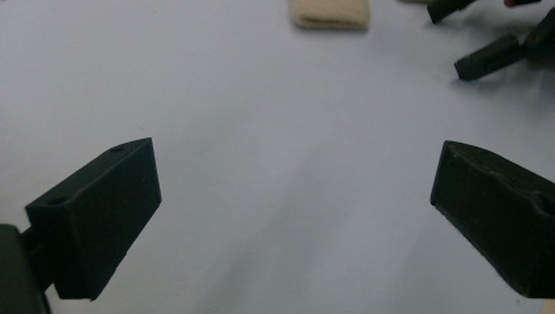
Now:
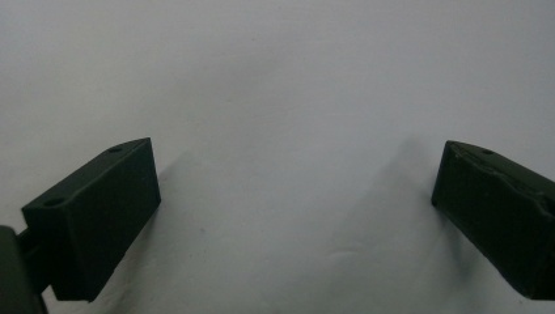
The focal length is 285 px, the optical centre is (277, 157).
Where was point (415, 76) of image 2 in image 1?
[338, 192]
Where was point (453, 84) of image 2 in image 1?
[363, 196]
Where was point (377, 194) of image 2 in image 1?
[313, 280]
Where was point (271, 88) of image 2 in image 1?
[244, 208]
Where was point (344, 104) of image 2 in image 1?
[292, 216]
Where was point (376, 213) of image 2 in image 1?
[312, 294]
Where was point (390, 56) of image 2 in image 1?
[322, 178]
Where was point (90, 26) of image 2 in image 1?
hidden
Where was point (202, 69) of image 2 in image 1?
[198, 197]
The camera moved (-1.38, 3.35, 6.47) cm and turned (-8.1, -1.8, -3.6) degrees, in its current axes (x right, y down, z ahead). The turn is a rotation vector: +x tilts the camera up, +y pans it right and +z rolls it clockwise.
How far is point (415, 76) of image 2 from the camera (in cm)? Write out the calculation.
Match in image 1: (338, 192)
Lens distortion: small
Corrected for the turn = (338, 192) rotated by (8.1, 1.8, 3.6) degrees = (346, 156)
Disparity in y = 156 - 76 = 80 px
Pixels from centre = 156 - 157 = -1 px
Depth = (focal length * move down - pixels from centre * move ahead) / disparity = (285 * 3.35 - (-1) * 6.47) / 80 = (954.75 - (-6.47)) / 80 = 961.22 / 80 = 12.0 cm
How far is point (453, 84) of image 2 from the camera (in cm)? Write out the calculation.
Match in image 1: (363, 196)
Lens distortion: small
Corrected for the turn = (363, 196) rotated by (8.1, 1.8, 3.6) degrees = (371, 161)
Disparity in x = 371 - 453 = -82 px
Pixels from centre = 371 - 277 = 94 px
Depth = (focal length * move right - pixels from centre * move ahead) / disparity = (285 * (-1.38) - 94 * 6.47) / (-82) = (-393.3 - 608.18) / (-82) = -1001.48 / (-82) = 12.2 cm
